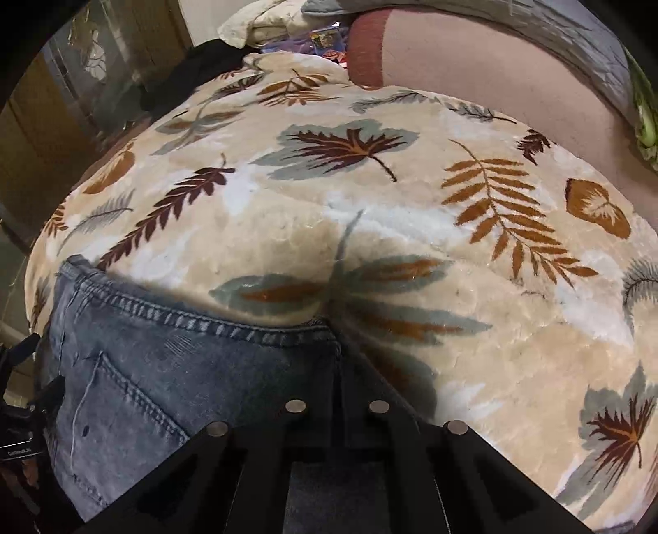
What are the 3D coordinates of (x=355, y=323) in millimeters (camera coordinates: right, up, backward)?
(13, -20, -145)

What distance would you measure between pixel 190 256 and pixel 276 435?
0.17 meters

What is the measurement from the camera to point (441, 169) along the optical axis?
19.7 cm

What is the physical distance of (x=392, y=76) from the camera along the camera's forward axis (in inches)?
12.31

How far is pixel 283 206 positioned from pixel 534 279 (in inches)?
7.80

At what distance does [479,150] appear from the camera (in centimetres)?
20.9

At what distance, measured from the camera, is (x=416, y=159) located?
20.7 centimetres

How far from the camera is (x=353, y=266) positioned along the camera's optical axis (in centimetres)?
16.0

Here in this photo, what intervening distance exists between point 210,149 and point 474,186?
29.9 cm

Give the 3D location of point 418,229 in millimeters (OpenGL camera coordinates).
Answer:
(60, 43, -168)

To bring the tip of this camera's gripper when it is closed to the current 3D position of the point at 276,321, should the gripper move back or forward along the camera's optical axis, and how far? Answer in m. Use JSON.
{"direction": "forward", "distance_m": 0.021}

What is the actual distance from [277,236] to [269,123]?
0.21 m

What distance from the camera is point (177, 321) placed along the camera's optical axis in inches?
4.84

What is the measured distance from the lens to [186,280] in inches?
6.67

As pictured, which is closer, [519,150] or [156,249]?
[156,249]

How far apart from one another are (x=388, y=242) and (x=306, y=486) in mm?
150

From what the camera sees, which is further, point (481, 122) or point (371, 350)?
point (481, 122)

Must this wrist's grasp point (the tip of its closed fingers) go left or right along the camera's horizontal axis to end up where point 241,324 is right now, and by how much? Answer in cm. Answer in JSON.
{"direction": "left", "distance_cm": 4.9}

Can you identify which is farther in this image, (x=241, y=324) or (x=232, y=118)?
(x=232, y=118)

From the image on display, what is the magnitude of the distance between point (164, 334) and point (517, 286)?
0.22 metres

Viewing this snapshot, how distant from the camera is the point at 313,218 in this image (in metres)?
0.18

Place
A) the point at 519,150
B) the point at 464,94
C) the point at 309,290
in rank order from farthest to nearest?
the point at 464,94
the point at 519,150
the point at 309,290

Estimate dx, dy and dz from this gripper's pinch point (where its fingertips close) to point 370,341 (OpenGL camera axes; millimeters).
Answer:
(19, 7, -10)

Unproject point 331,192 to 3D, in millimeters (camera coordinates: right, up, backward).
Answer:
(-2, 77, -193)

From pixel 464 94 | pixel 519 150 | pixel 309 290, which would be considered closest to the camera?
pixel 309 290

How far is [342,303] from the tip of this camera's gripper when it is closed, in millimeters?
36

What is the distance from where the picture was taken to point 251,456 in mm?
56
